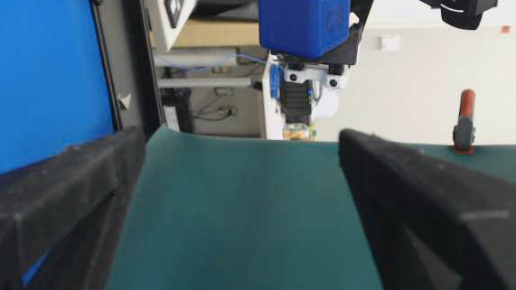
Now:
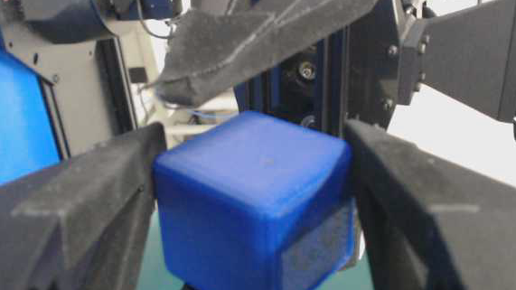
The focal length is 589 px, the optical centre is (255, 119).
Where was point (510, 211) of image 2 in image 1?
on the gripper
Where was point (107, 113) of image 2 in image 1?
[129, 37]
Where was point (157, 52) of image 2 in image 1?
out of view
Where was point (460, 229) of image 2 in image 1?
on the gripper
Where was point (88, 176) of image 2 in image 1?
on the gripper
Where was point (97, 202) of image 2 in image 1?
on the gripper
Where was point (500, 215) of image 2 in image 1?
on the gripper
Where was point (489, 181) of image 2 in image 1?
on the gripper
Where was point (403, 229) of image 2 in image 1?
on the gripper
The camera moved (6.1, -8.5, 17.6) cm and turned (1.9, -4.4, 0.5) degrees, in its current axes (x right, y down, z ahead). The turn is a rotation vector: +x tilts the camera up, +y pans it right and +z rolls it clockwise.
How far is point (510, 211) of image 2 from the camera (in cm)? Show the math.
Same point in image 1: it moves with the camera, so can't triangulate
Depth ≈ 8.9 cm
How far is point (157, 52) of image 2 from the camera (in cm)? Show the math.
Same point in image 1: out of view, so can't triangulate
Depth ≈ 94.5 cm
